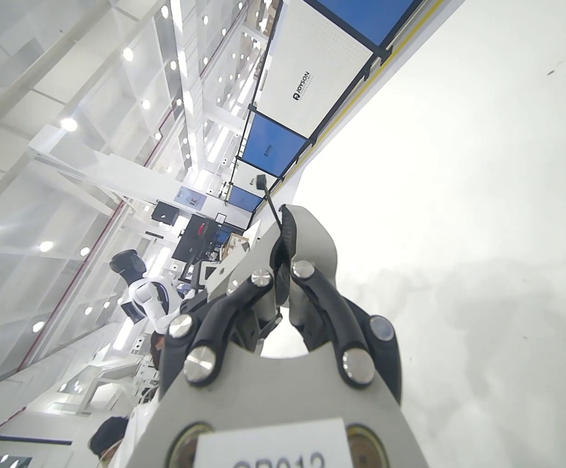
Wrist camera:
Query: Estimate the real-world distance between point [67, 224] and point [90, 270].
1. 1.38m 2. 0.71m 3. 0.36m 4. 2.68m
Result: 1
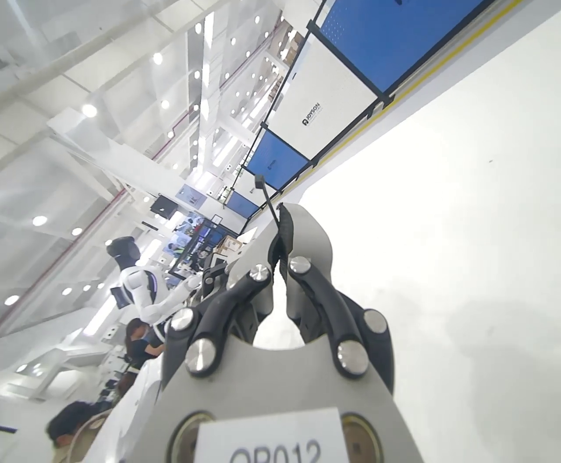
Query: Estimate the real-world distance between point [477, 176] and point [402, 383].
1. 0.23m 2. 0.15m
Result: 1
